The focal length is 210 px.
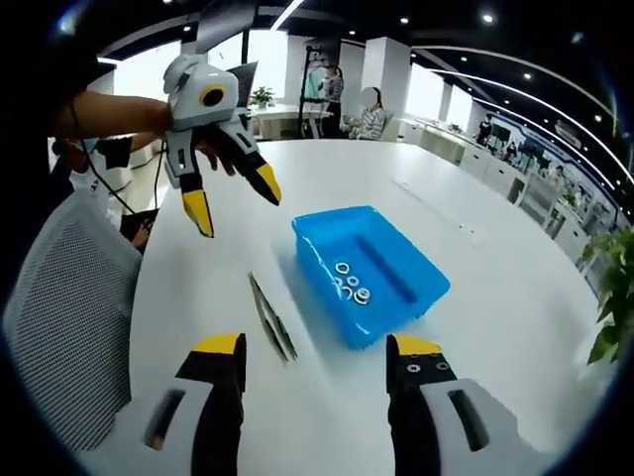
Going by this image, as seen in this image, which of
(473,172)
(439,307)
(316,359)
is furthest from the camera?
(473,172)

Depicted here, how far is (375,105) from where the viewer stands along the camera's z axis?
71.54 inches

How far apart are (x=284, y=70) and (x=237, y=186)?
414.3cm

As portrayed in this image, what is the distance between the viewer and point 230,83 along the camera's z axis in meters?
0.157

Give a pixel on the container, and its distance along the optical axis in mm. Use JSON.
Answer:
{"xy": [396, 249], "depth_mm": 258}

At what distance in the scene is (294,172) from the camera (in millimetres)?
513

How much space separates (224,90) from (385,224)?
0.838 ft

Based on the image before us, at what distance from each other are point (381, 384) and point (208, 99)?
32.7cm

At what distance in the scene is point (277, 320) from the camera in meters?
0.206

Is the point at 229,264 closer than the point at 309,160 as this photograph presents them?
Yes

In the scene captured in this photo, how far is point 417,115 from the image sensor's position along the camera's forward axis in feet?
13.063

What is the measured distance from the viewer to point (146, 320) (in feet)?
0.568

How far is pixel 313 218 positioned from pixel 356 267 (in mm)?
84

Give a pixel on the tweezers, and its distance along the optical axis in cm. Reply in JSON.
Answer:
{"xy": [269, 317], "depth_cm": 20.8}

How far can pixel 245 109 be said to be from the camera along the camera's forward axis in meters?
0.734

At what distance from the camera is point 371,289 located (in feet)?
0.806

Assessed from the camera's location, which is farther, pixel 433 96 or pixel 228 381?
pixel 433 96

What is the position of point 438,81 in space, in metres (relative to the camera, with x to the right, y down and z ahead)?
(3.102, -4.142, 3.511)

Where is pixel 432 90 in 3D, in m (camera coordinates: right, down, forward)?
(2.880, -3.821, 3.640)
